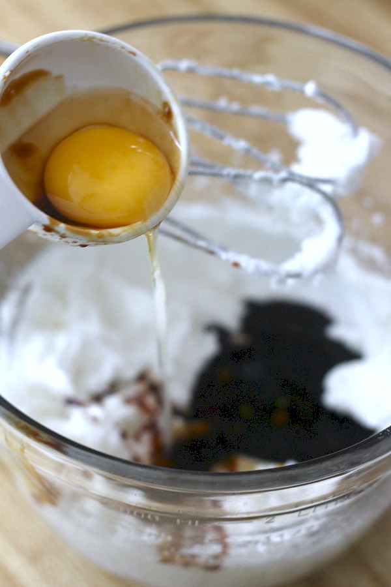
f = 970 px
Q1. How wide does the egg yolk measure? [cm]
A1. 3.7cm.

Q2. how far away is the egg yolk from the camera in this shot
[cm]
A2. 27.8cm.

